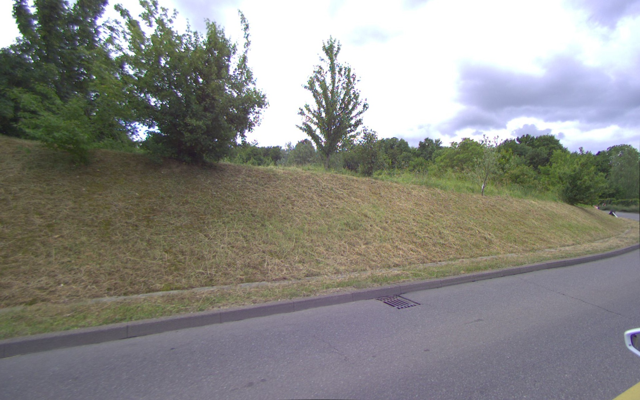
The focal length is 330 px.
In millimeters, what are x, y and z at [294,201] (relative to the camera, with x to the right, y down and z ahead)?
(-741, -14, 8787)

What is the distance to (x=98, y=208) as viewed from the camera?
6.23m

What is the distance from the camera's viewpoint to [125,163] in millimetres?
7782

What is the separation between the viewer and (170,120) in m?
8.52

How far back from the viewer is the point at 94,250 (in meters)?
5.39

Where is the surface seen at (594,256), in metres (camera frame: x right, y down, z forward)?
(8.23, 1.58, 9.93)

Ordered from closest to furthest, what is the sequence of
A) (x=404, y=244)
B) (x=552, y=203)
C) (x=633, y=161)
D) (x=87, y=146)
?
(x=87, y=146), (x=404, y=244), (x=552, y=203), (x=633, y=161)

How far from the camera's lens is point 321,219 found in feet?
27.6

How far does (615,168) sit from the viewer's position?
63614 millimetres

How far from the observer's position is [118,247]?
18.3 feet

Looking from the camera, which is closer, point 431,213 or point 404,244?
point 404,244

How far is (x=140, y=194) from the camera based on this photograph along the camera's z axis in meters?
7.04

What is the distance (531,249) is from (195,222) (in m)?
9.64

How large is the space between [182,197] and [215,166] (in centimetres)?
182

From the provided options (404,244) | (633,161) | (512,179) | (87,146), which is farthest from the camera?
(633,161)

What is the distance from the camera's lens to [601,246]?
36.4ft

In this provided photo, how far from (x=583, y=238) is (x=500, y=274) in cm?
984

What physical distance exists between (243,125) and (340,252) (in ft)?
16.5

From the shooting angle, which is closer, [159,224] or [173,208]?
[159,224]

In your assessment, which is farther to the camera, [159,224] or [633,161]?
[633,161]

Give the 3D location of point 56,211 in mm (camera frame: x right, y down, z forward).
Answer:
(-4744, 162, 5846)

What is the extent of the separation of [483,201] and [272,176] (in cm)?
936

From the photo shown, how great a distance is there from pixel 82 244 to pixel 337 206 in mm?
5831
